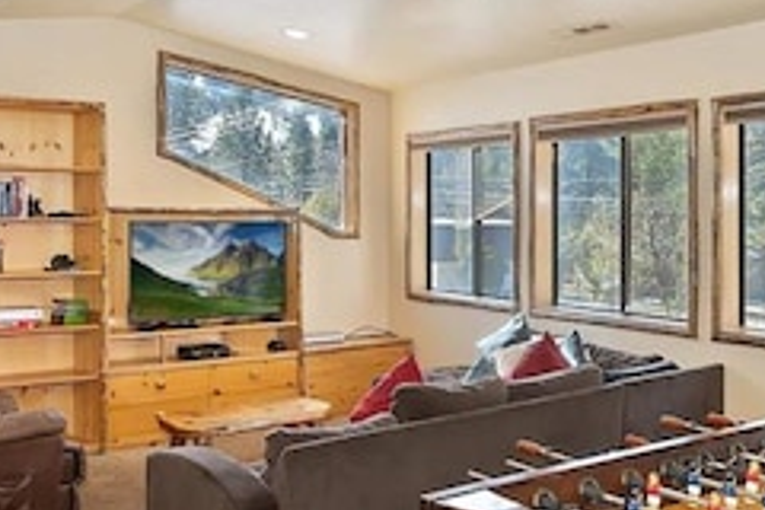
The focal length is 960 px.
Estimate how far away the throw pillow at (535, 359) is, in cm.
463.3
